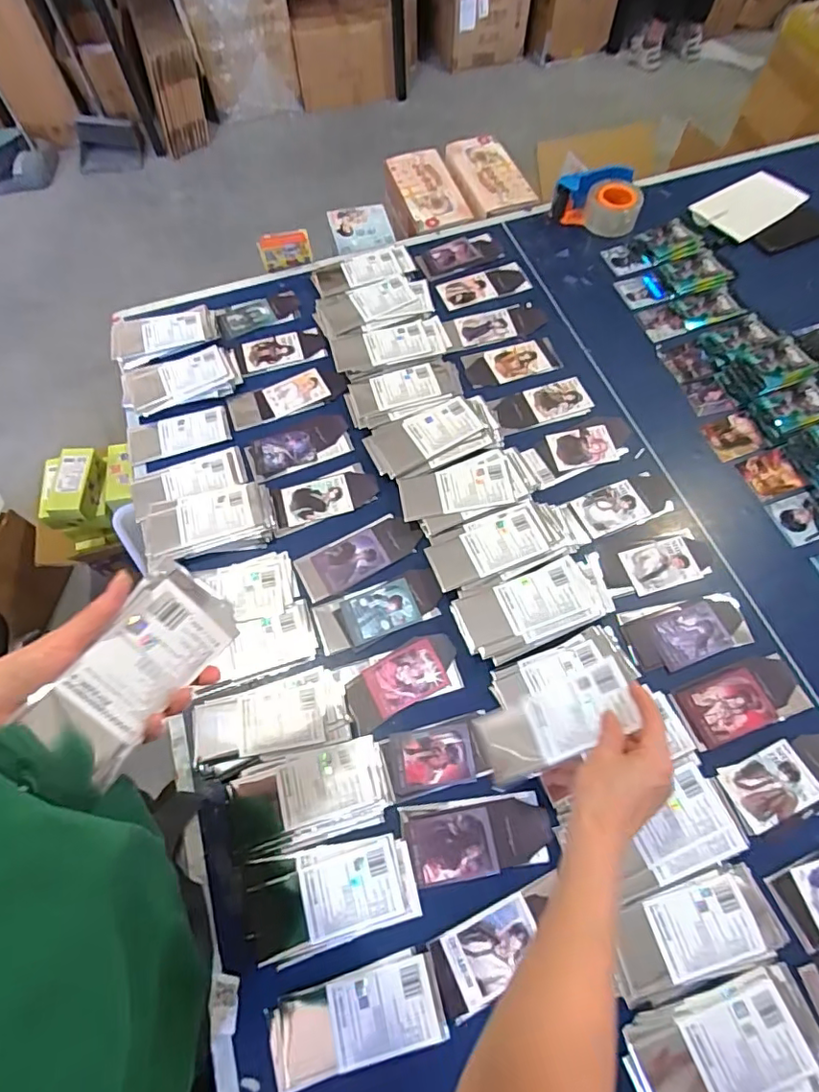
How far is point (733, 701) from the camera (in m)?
0.65
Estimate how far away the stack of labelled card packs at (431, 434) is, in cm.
80.7
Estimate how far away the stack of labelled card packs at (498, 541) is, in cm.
73.3
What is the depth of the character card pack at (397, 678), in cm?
66.6
